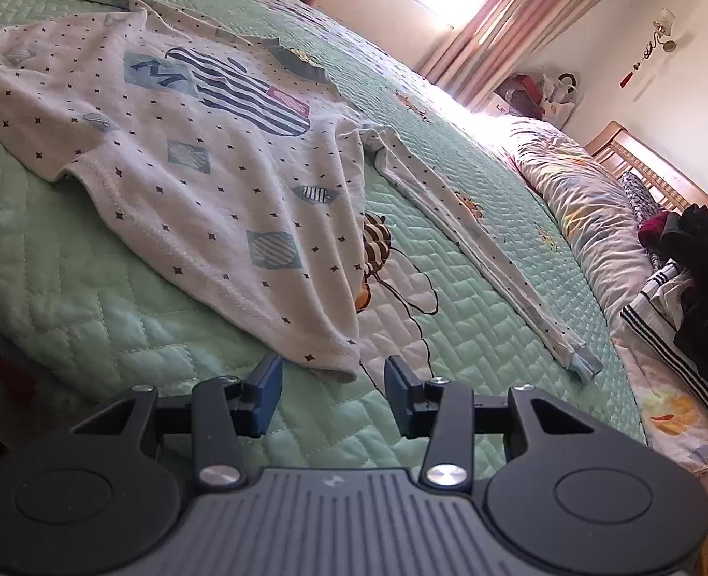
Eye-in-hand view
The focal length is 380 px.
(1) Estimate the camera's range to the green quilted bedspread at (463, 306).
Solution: Roughly 29.0 cm.
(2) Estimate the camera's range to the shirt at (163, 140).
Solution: Roughly 20.4 cm.
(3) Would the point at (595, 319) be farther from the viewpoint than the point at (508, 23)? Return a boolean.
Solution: False
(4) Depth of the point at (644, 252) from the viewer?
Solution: Roughly 64.2 cm.
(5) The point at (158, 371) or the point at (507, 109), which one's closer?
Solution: The point at (158, 371).
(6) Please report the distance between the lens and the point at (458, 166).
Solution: Roughly 62.6 cm.
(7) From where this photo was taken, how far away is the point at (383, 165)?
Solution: Roughly 37.7 cm.
